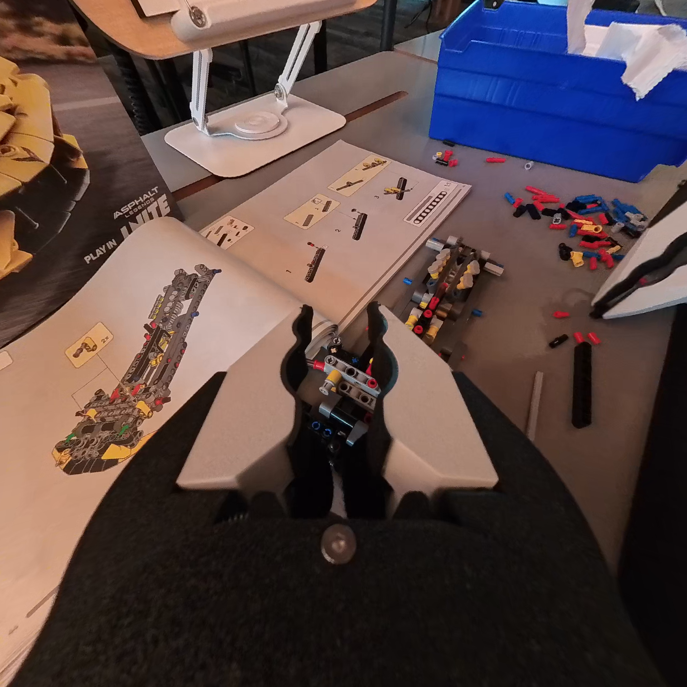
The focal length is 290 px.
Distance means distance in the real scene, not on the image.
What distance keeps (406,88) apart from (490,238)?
0.399 metres

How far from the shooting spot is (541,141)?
0.357 m

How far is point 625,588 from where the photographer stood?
0.149 metres

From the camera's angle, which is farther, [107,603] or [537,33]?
[537,33]

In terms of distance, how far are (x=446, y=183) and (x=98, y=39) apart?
118.32 inches

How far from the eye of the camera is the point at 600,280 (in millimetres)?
268

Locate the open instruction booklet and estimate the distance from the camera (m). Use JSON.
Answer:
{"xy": [259, 282], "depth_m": 0.227}

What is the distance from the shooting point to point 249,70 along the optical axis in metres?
1.166

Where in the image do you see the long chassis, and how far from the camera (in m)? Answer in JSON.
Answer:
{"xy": [450, 296], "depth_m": 0.218}

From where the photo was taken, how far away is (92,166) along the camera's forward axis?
0.225m

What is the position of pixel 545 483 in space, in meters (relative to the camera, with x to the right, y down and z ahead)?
(0.044, 0.031, 0.063)

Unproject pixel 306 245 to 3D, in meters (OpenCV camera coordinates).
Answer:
(-0.037, -0.098, 0.287)

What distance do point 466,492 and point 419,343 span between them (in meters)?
0.057

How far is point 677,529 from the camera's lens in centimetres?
15.2

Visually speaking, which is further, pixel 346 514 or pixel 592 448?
pixel 592 448

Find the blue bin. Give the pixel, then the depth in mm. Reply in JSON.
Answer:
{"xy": [550, 111], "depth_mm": 330}

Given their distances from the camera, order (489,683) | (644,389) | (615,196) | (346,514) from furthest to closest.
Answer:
(615,196) → (644,389) → (346,514) → (489,683)

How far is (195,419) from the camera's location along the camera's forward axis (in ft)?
0.256

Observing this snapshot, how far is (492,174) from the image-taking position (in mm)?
361

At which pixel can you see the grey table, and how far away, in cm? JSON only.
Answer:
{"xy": [502, 356], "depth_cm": 22.6}

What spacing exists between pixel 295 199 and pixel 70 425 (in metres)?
0.287
